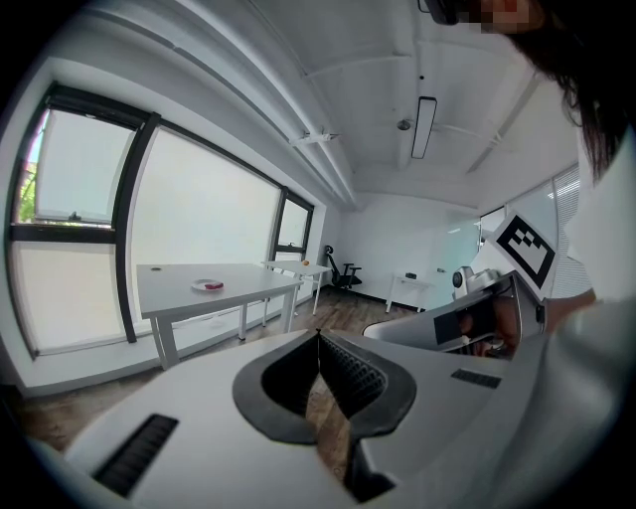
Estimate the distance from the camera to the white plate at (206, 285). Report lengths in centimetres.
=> Estimated at 54cm.
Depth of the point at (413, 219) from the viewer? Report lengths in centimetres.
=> Somewhere near 247cm.
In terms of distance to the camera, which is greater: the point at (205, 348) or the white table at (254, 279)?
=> The point at (205, 348) is further.
